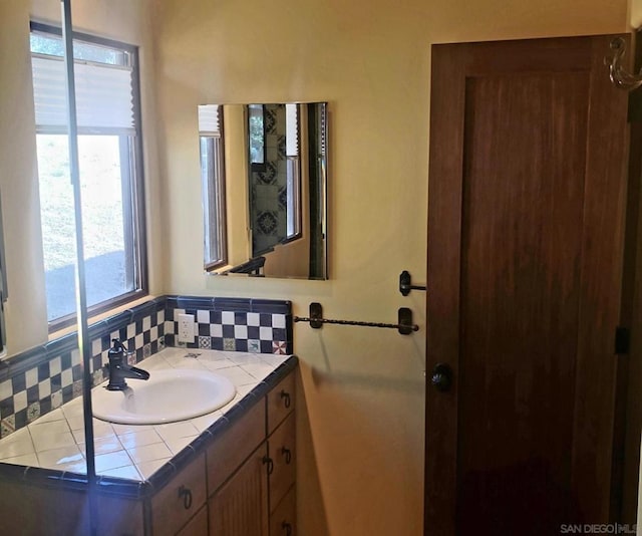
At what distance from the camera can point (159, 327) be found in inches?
112

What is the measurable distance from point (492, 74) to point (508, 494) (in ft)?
4.60

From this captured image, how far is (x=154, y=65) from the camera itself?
2.76 m

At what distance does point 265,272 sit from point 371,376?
0.56 meters

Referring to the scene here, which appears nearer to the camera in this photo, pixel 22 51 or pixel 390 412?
pixel 22 51

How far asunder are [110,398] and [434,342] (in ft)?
3.53

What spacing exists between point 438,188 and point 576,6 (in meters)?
0.72

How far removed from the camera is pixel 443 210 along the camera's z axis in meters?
2.37

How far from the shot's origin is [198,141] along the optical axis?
2.77 metres

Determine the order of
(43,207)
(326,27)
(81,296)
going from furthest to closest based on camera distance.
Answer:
(326,27), (43,207), (81,296)

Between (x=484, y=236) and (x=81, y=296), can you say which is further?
(x=484, y=236)

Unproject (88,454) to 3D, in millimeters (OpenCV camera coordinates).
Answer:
(-590, 473, 1842)

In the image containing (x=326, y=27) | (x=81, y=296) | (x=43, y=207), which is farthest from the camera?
(x=326, y=27)

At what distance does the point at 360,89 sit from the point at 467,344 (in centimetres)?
96

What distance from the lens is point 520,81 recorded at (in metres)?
2.26

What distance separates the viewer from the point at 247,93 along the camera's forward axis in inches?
105

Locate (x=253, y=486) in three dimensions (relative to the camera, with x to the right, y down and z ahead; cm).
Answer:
(-23, 73, 244)

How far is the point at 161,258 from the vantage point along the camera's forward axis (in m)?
2.88

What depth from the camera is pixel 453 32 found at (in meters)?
2.42

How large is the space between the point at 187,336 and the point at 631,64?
1850mm

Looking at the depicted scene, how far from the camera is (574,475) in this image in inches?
94.9

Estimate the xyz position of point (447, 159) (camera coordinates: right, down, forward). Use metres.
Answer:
(0.41, -0.35, 2.34)

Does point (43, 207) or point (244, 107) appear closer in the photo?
point (43, 207)
